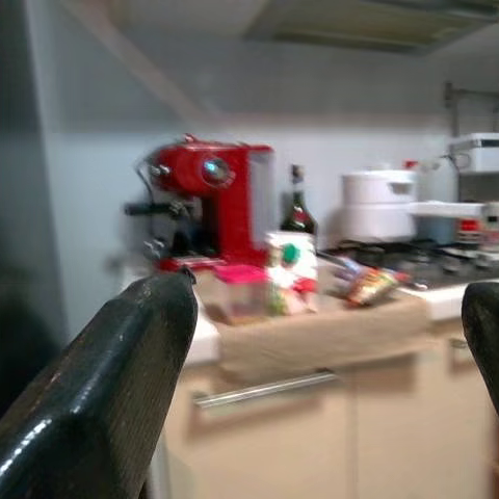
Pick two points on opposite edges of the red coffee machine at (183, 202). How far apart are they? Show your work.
Real span ≈ 30.4 cm
Endpoints: (127, 205), (272, 199)
Apparent span = √((272 − 127)² + (205 − 199)²) = 145 px
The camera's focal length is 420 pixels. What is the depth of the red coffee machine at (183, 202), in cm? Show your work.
Distance from the camera = focal length × real span ÷ apparent span = 420 × 30.4 ÷ 145 = 88.1 cm
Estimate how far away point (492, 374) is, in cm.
8.9
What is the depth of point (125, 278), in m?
0.877
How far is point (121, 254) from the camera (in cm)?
96.7
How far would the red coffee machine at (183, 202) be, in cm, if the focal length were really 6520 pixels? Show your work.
Distance from the camera = focal length × real span ÷ apparent span = 6520 × 30.4 ÷ 145 = 1367.0 cm
